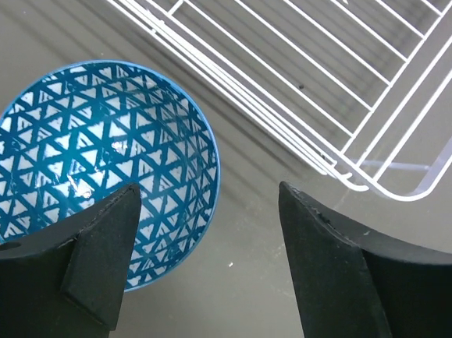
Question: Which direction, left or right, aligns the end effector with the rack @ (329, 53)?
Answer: right

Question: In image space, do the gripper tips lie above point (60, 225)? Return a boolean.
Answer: true

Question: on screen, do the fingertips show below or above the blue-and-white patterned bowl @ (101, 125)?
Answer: below

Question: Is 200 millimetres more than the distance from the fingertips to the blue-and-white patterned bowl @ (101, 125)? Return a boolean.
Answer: true

